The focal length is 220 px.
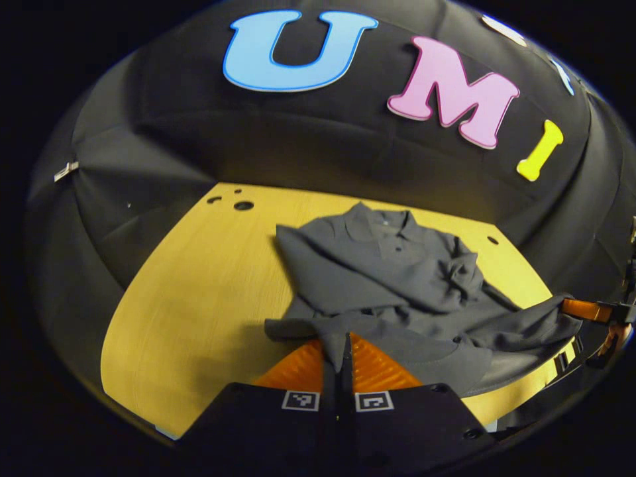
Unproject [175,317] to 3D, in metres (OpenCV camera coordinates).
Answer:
(-0.229, 0.137, 0.258)

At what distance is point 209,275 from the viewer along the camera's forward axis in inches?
13.47

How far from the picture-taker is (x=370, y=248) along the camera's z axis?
18.16 inches

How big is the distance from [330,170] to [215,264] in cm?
39.9

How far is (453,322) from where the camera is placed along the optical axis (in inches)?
11.17

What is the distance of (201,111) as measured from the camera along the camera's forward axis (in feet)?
1.23

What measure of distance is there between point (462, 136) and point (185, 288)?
29.28 inches

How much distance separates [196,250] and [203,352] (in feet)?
0.79

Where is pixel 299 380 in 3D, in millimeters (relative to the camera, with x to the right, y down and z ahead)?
(-11, 76, 79)

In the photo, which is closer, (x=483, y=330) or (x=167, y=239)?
(x=483, y=330)

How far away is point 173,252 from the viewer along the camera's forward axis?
0.38 metres

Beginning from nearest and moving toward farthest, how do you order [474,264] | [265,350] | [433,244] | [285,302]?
[265,350] → [285,302] → [474,264] → [433,244]

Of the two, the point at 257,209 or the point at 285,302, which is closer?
the point at 285,302

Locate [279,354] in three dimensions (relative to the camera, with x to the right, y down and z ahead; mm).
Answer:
(-56, 175, 244)

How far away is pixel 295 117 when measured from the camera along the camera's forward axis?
1.379ft

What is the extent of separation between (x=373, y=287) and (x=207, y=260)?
0.31 metres

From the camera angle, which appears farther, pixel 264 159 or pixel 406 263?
pixel 264 159

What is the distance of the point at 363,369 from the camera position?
88 millimetres

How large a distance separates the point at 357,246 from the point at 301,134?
0.33 meters

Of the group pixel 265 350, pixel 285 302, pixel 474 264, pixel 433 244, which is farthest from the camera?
pixel 433 244

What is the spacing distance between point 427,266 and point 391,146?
1.145ft

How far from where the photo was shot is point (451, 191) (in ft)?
1.86

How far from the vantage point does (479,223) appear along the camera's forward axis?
66.5 centimetres
